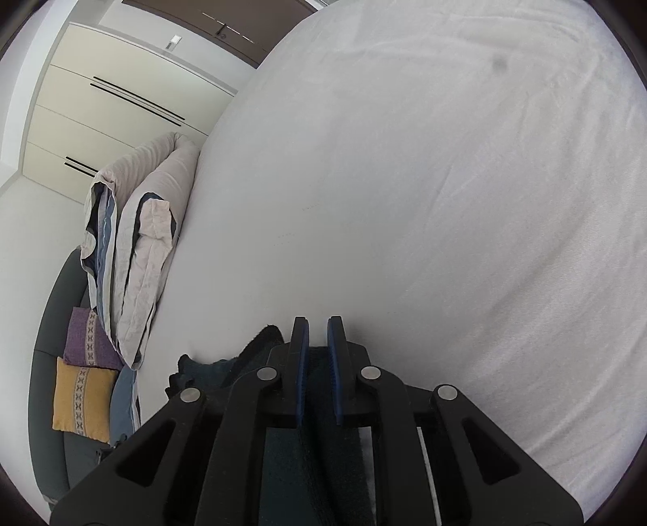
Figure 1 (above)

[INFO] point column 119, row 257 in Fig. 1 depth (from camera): 50.9 centimeters
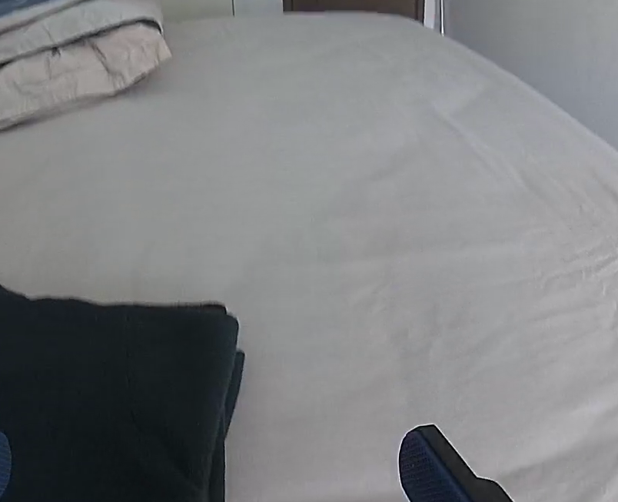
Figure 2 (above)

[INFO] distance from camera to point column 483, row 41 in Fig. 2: 216.3 centimeters
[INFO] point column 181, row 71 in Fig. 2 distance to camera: 90.8 centimeters
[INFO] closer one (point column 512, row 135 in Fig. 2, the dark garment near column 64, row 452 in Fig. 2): The dark garment near column 64, row 452 in Fig. 2
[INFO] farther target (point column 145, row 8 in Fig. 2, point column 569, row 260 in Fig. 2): Point column 145, row 8 in Fig. 2
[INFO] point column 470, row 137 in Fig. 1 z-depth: 9.2 centimeters
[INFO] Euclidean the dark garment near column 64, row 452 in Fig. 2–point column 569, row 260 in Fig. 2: 47.5 centimeters
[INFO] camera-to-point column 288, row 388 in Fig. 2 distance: 32.3 centimeters
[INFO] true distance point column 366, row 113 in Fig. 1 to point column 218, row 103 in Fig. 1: 183.6 centimeters
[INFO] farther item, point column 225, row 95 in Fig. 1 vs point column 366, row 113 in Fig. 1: Point column 225, row 95 in Fig. 1
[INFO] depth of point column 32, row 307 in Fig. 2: 31.9 centimeters
